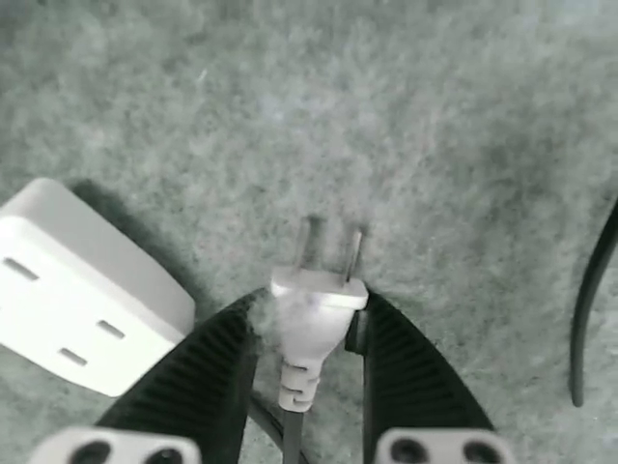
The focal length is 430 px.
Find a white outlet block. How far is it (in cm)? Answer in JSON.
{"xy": [82, 290], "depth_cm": 9.2}
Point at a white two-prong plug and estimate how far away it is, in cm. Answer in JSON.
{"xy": [312, 324], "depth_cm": 11.2}
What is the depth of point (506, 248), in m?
0.117
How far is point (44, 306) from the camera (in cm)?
9.3
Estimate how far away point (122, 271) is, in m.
0.099
